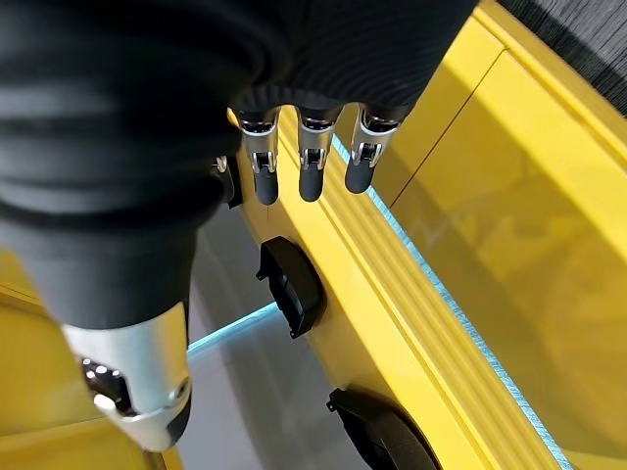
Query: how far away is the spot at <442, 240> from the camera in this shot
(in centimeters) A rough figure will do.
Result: ~70 centimeters
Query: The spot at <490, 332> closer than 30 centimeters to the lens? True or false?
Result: False
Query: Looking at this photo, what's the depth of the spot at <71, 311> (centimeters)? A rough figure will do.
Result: ~6 centimeters
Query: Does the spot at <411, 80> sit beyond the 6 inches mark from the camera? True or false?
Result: False
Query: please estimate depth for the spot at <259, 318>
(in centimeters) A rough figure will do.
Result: ~100 centimeters
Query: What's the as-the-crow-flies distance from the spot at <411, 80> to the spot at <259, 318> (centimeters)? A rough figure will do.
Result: ~97 centimeters
